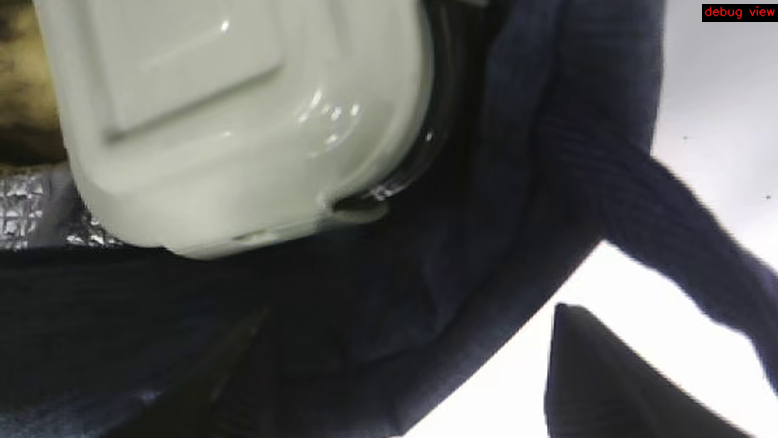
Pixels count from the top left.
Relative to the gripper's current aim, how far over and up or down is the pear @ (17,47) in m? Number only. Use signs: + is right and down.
-0.100, -0.045
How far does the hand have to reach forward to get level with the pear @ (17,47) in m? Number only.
0.072
